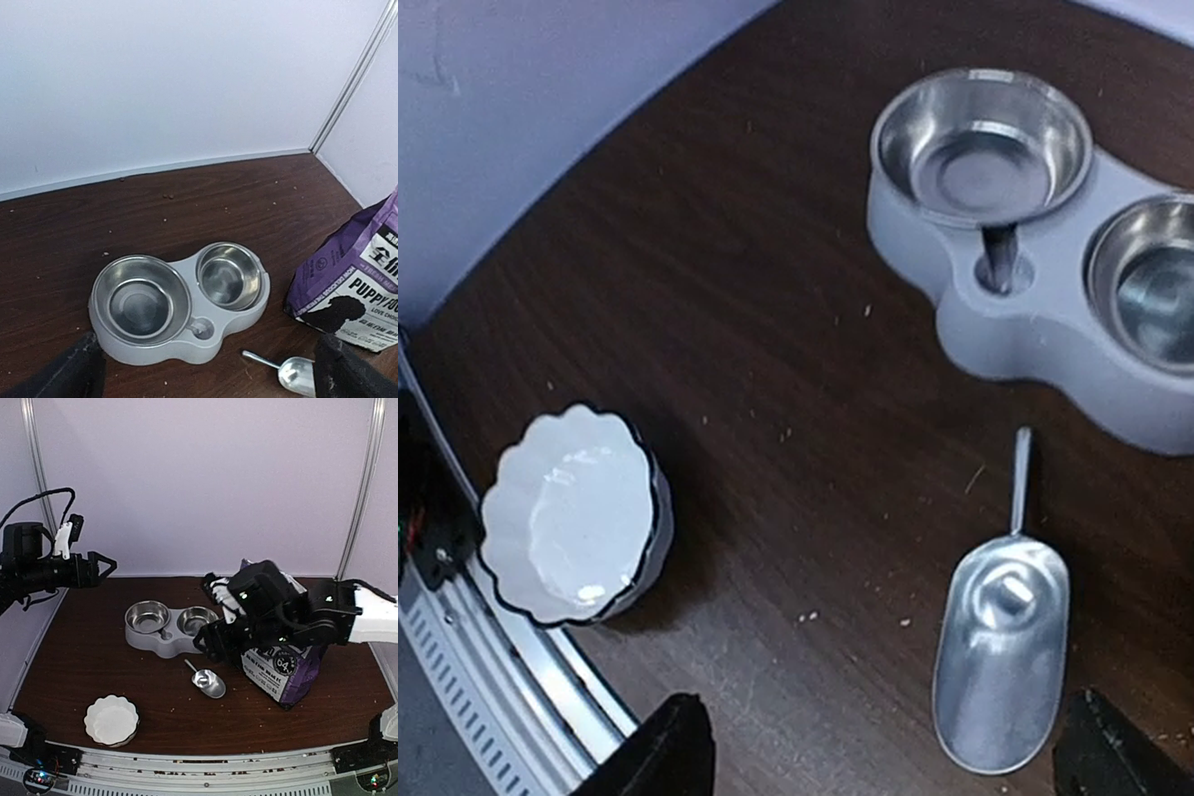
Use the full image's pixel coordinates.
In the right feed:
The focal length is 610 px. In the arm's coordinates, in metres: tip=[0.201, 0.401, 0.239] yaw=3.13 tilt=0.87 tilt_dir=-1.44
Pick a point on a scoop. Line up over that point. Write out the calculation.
Scoop: at (1004, 647)
Spot straight below the gripper: (955, 691)
Gap right in the image ≈ 0.022 m
Gap up in the image ≈ 0.019 m
Image right, in the arm's axes = (cos(yaw), sin(yaw)) = (cos(3.13), sin(3.13)) = (-1.000, 0.012)
Image up, in the arm's axes = (-sin(yaw), cos(yaw)) = (-0.012, -1.000)
Move = gap right * image right + gap up * image up = 0.022 * (-1.000, 0.012) + 0.019 * (-0.012, -1.000) = (-0.022, -0.019) m
Target = tip + move = (0.201, 0.401) + (-0.022, -0.019) = (0.179, 0.382) m
Distance to move = sqrt((-0.022)^2 + (-0.019)^2) = 0.029 m
Already lined up (within 0.02 m)? 0.029 >= 0.02, so no
